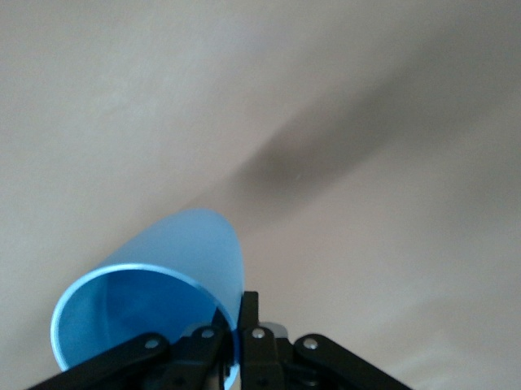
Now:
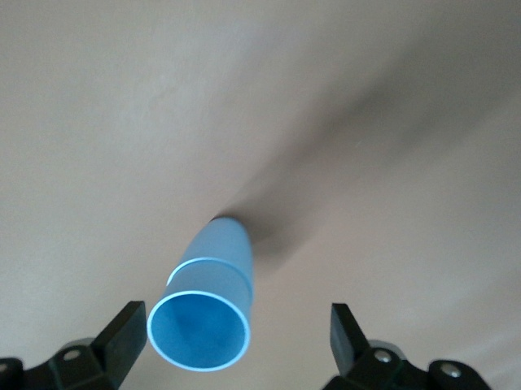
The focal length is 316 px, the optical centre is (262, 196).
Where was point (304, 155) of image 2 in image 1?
[248, 180]
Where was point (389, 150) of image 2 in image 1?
[327, 184]
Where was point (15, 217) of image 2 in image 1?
out of view
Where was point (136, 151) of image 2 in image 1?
[83, 159]
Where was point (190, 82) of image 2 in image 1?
[141, 100]
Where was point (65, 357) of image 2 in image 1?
on the gripper
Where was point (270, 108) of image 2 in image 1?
[218, 133]
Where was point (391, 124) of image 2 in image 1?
[331, 161]
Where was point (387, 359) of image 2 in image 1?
on the gripper
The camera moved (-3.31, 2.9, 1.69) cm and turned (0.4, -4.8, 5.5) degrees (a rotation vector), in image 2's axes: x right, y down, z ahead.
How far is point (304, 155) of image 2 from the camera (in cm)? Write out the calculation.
Match in image 1: (248, 180)
Lens distortion: small
Corrected for the turn = (248, 180) rotated by (-0.4, 4.8, -5.5) degrees = (273, 182)
Disparity in x = 273 − 304 = -31 px
Pixels from centre = 273 − 262 = 11 px
Depth = (focal length × move right − pixels from centre × move ahead) / disparity = (316 × (-3.31) − 11 × 1.69) / (-31) = (-1045.96 − 18.59) / (-31) = -1064.55 / (-31) = 34.3 cm
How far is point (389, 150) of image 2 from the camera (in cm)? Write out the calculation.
Match in image 1: (327, 184)
Lens distortion: small
Corrected for the turn = (327, 184) rotated by (-0.4, 4.8, -5.5) degrees = (354, 178)
Disparity in x = 354 − 389 = -35 px
Pixels from centre = 354 − 262 = 92 px
Depth = (focal length × move right − pixels from centre × move ahead) / disparity = (316 × (-3.31) − 92 × 1.69) / (-35) = (-1045.96 − 155.48) / (-35) = -1201.44 / (-35) = 34.3 cm
